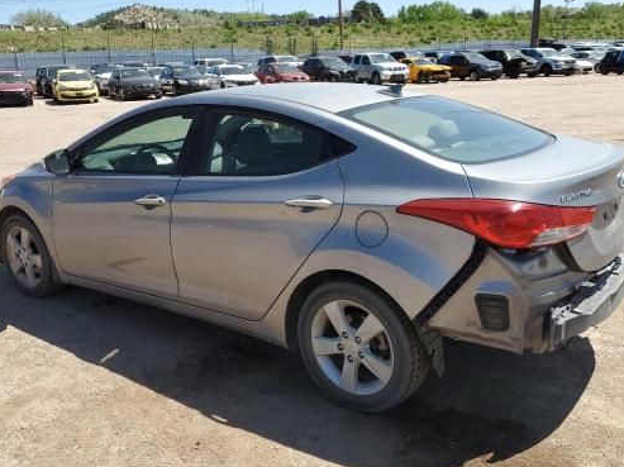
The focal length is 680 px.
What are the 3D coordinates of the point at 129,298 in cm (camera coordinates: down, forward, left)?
(43, 453, 122)

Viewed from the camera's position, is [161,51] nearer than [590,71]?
No

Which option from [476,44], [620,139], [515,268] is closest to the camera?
[515,268]

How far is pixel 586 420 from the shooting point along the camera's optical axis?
3.40 m

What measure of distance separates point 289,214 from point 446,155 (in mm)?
840

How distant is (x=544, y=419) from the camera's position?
3.42 metres

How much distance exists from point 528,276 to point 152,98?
3015 centimetres

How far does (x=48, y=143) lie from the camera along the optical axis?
14.9 metres

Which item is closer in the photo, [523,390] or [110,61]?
[523,390]

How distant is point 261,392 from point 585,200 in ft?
6.42

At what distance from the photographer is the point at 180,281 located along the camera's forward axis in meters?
4.11

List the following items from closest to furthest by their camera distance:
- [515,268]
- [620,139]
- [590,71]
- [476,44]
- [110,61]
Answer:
[515,268]
[620,139]
[590,71]
[110,61]
[476,44]

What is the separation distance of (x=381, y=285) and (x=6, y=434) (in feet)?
6.72

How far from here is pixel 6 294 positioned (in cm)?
543

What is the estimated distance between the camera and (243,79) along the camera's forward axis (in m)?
31.2

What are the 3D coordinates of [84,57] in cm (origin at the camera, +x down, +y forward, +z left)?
(-1452, 5603, 1881)

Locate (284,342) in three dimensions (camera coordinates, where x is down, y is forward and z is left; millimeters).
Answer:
(600, 3762, 154)

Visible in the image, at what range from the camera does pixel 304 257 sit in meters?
3.45

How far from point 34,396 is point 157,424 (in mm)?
835

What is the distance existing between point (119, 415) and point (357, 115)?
2.02 m

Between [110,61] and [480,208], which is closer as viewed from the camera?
[480,208]

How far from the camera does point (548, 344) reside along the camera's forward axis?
3.03 metres

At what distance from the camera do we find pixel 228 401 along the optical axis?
3708mm
